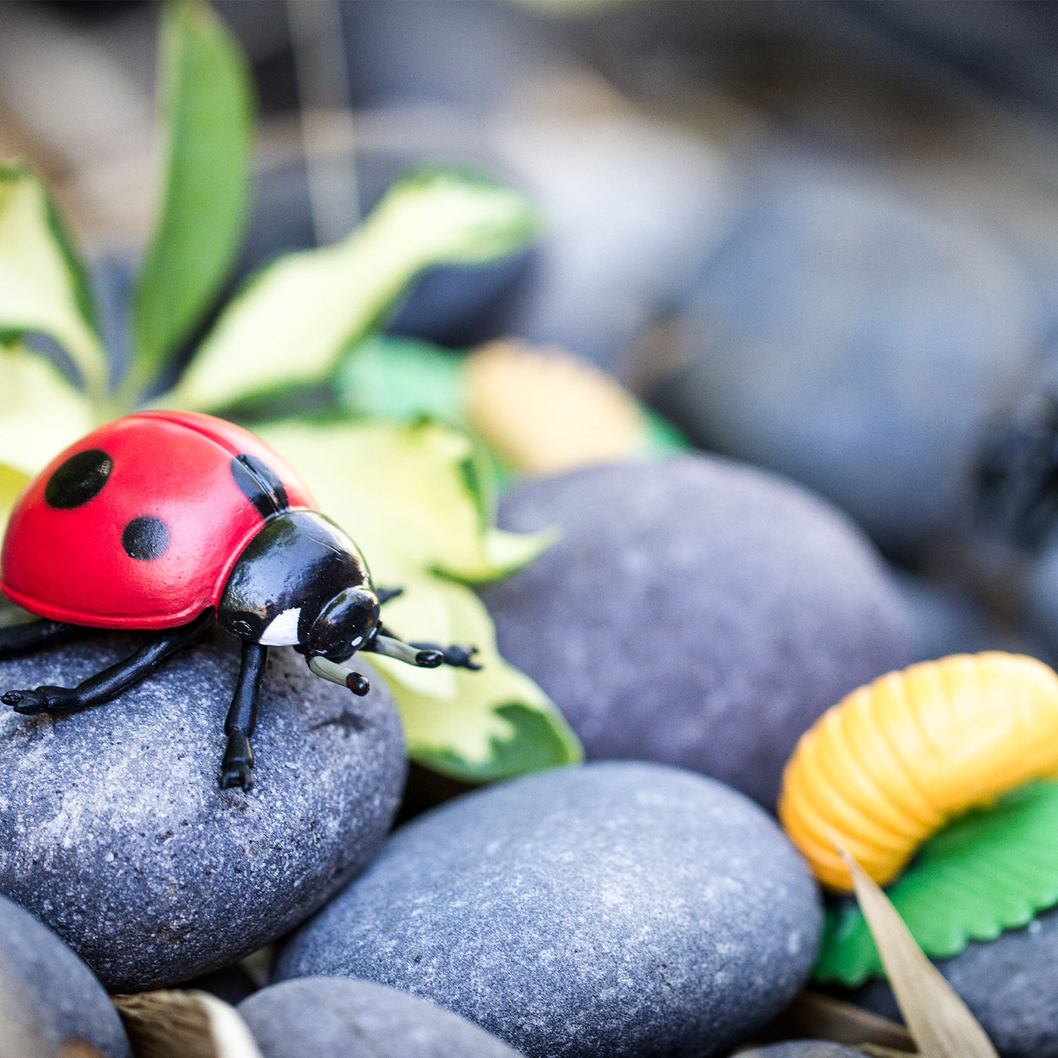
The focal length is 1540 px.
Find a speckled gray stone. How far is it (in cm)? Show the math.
Position in the image: (694, 614)
Endpoints: (484, 589), (907, 655)
Span in the image = √((907 − 484)² + (655 − 589)²) = 428 px
Actual span ≈ 5.6 cm
Distance from the camera = focal length × actual span ÷ span in the image = 1540 × 5.6 ÷ 428 = 20.1 cm
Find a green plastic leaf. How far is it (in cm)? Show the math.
Position in the image: (348, 286)
Endpoints: (167, 400), (504, 187)
Span in the image = √((504 − 167)² + (400 − 187)²) = 399 px
Actual span ≈ 5.6 cm
Distance from the camera = focal length × actual span ÷ span in the image = 1540 × 5.6 ÷ 399 = 21.6 cm
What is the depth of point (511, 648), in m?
0.200
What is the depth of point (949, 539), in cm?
29.1
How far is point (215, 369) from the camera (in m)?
0.210
